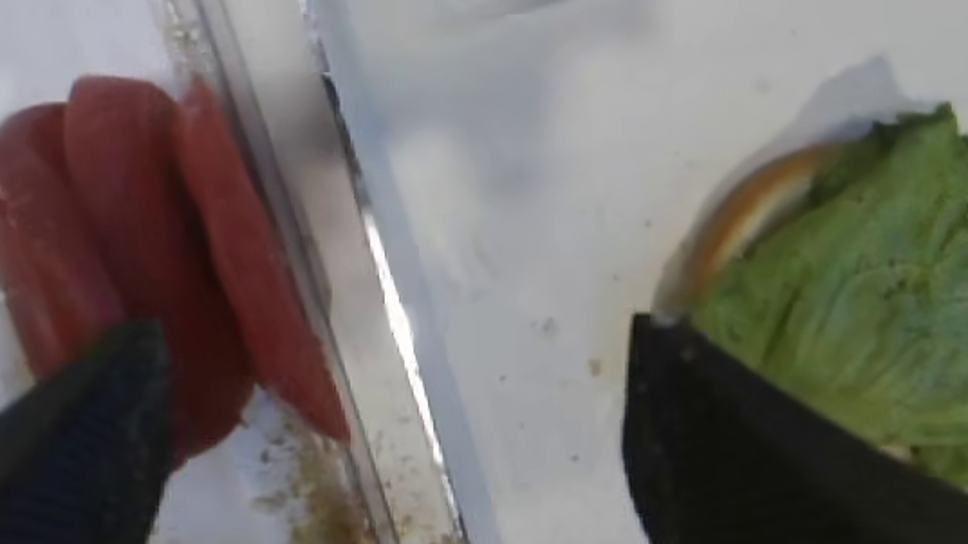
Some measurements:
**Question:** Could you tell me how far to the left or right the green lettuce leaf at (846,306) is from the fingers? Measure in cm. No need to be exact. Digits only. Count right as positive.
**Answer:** 11

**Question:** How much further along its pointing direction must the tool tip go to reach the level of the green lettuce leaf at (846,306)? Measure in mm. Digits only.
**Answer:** 79

